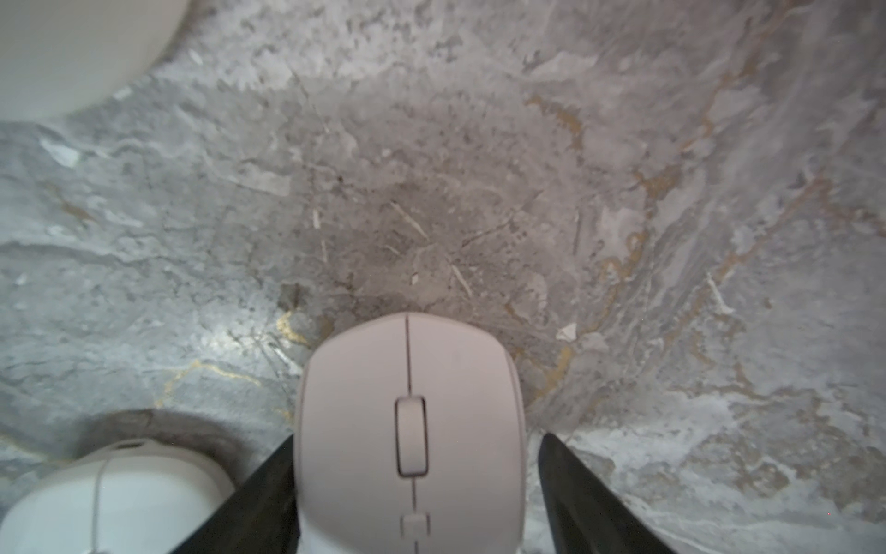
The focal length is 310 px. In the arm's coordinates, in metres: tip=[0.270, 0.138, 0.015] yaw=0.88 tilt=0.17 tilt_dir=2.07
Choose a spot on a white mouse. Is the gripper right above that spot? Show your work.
White mouse: at (410, 437)
Where the gripper would land: (425, 432)
Offset right in the image ≈ -0.006 m
Offset up in the image ≈ 0.024 m
Image right, in the arm's axes = (cos(yaw), sin(yaw)) = (cos(0.88), sin(0.88)) = (0.637, 0.771)
Image up, in the arm's axes = (-sin(yaw), cos(yaw)) = (-0.771, 0.637)
Move = offset right * image right + offset up * image up = -0.006 * (0.637, 0.771) + 0.024 * (-0.771, 0.637) = (-0.022, 0.011) m
Target = tip + move = (0.270, 0.138) + (-0.022, 0.011) = (0.248, 0.149) m
Length of the move = sqrt((-0.022)^2 + 0.011^2) = 0.025 m
Lined up (within 0.02 m)? 0.025 >= 0.02, so no
